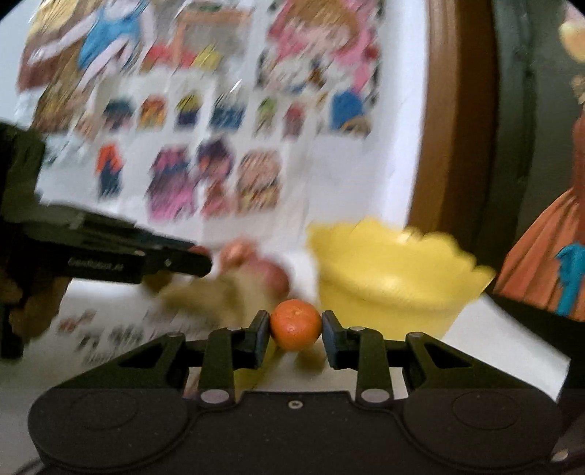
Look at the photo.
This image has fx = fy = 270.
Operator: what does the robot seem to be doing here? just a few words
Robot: picking up a small orange ball
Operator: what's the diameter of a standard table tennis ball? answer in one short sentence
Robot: a standard table tennis ball is 40 mm across.
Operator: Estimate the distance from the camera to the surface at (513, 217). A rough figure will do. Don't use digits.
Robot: fifty-five centimetres
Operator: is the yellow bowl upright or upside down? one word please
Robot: upright
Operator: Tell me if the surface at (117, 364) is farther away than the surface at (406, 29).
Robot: no
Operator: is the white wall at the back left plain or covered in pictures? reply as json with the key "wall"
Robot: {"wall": "covered in pictures"}
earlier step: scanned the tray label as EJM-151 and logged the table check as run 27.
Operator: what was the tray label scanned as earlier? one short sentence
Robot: the tray label was scanned as EJM-151.
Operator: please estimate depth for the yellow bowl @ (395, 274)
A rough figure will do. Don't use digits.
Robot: thirty-seven centimetres
